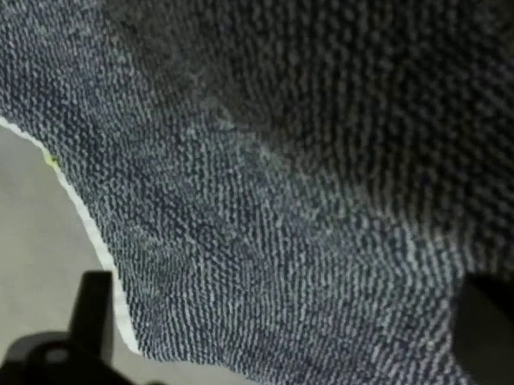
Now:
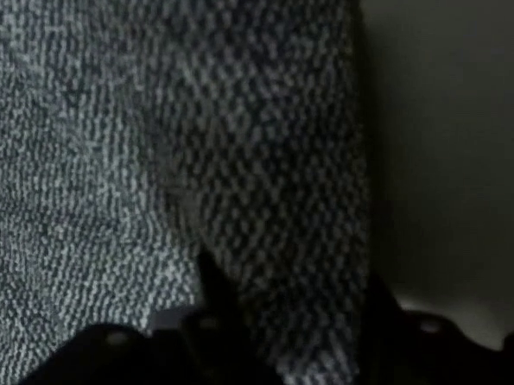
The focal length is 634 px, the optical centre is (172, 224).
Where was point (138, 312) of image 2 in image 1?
[278, 178]
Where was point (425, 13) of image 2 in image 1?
out of view
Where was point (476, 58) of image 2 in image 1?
out of view
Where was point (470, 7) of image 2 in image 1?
out of view
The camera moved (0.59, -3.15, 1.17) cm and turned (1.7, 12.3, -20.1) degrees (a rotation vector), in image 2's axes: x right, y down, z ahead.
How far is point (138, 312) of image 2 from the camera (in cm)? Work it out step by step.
In image 1: (278, 178)
Lens distortion: small
With the camera's turn undone = (278, 178) rotated by (-1.7, -12.3, 20.1) degrees = (150, 212)
Parallax in y = 212 - 312 = -100 px
Pixels from centre = 212 - 224 = -12 px
Depth = (focal length × move down - pixels from centre × move ahead) / parallax = (634 × (-3.15) - (-12) × 1.17) / (-100) = (-1997.1 - (-14.04)) / (-100) = -1983.06 / (-100) = 19.8 cm
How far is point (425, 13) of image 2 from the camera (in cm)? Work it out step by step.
In image 1: out of view, so can't triangulate
Depth by eye ≈ 14.3 cm
